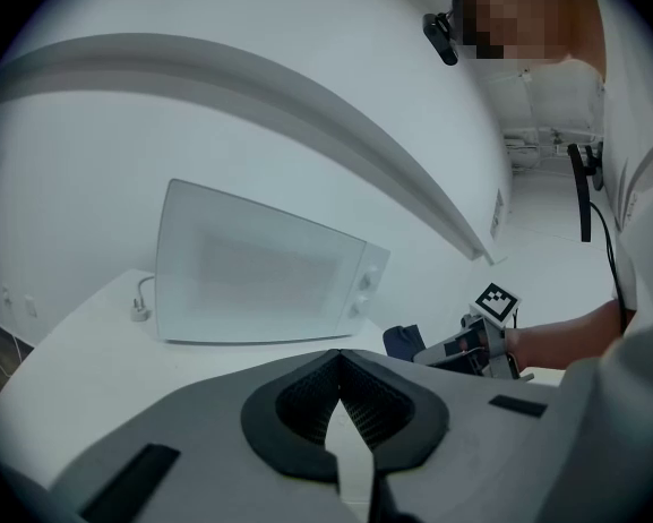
extra depth of the spot at pixel (490, 229) over the spot at pixel (424, 130): 0.73 m
the spot at pixel (220, 137) z-depth: 0.49 m
the spot at pixel (405, 151) camera depth: 0.65 m
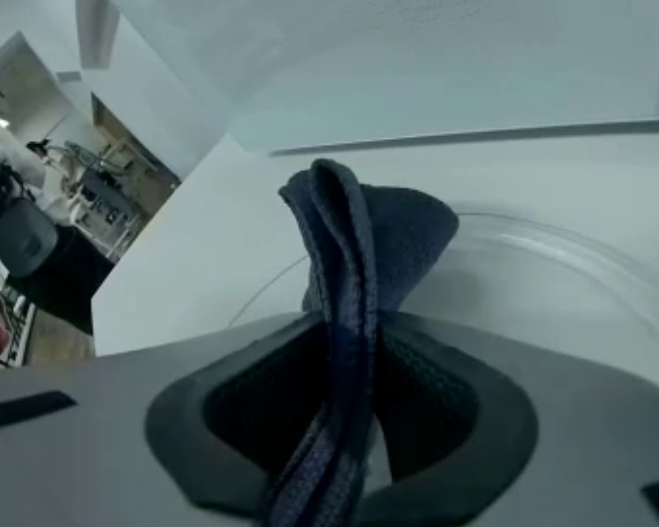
extra depth of the spot at pixel (134, 12) over the spot at pixel (363, 225): 0.07 m
the spot at pixel (547, 310) z-depth: 0.11 m
the spot at pixel (282, 247) camera depth: 0.24 m
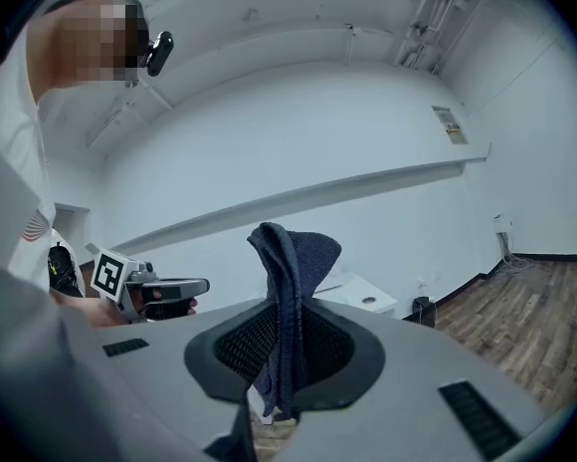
extra depth of the spot at pixel (160, 185) over the spot at pixel (408, 143): 0.21 m
the spot at pixel (333, 127) z-depth: 1.16 m
the spot at pixel (265, 203) camera depth: 1.35 m
